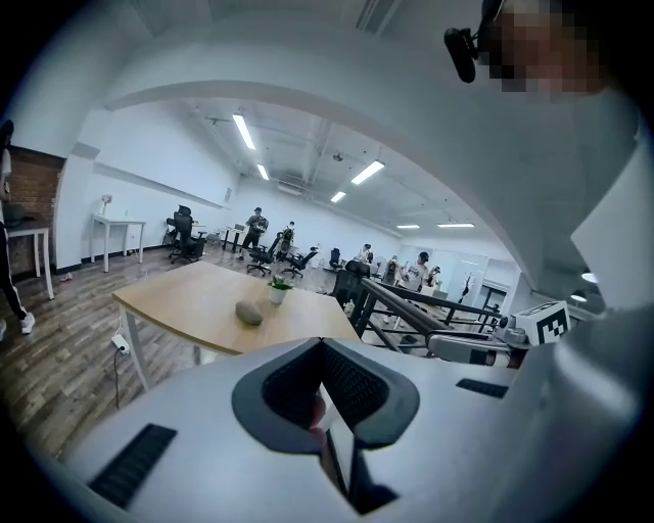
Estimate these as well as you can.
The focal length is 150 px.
Which is closer to the camera if you compare the point at (451, 292) and the case at (249, 313)?
Answer: The case at (249, 313)
Need depth of the point at (398, 252) from the camera. Give it in cm. Round it. Don't use digits.
Answer: Six hundred fifty-one centimetres
What's the camera depth reading for the point at (240, 279)? Give it in cm. Round it. Don't use digits.
Answer: One hundred three centimetres
Okay, how far behind the point at (263, 138) does the point at (455, 259) sit? Give it in cm. Round it. Don't use digits.
Answer: One hundred thirteen centimetres
Is the point at (216, 194) nearer the camera than the point at (285, 143), or is it the reverse?
Answer: The point at (285, 143)
